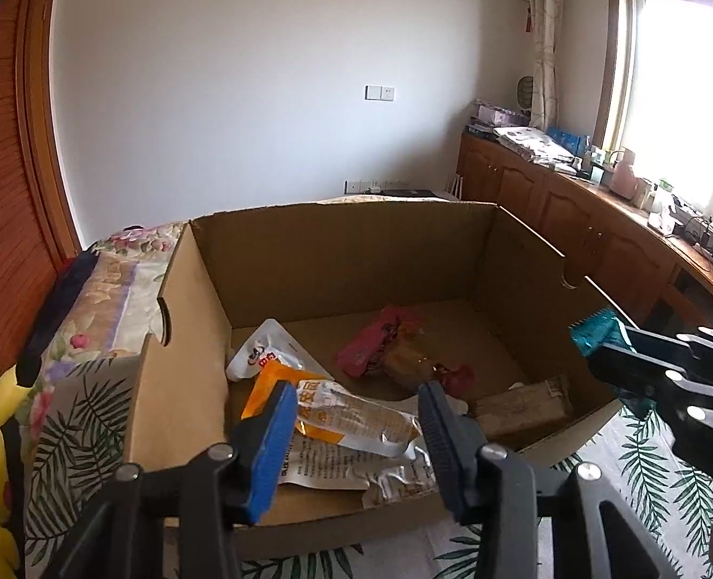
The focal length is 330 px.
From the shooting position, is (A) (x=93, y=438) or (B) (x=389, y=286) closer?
(A) (x=93, y=438)

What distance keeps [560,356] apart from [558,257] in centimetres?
8.8

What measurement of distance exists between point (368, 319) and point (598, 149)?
5.776ft

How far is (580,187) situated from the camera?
115.6 cm

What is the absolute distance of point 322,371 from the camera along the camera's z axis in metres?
0.277

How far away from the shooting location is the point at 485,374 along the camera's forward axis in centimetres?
29.3

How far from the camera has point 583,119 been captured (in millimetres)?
1360

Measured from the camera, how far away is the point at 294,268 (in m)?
0.304

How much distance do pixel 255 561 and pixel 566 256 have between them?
1.609 metres

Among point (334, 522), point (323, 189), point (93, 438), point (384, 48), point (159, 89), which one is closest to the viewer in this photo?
point (334, 522)

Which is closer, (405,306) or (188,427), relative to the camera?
(188,427)

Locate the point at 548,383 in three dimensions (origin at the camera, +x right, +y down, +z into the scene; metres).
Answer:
(0.161, 0.077, 0.232)

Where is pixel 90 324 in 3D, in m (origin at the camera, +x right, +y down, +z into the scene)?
(-0.609, 0.070, 0.566)

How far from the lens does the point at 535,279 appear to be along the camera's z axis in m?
0.277

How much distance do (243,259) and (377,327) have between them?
13.9 centimetres

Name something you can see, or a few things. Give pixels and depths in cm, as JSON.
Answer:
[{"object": "open cardboard box", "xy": [352, 248], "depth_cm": 30.7}, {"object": "shiny blue packet", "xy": [596, 328], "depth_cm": 13.9}]

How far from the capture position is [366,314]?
35.4cm

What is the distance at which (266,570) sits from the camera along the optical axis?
147 millimetres
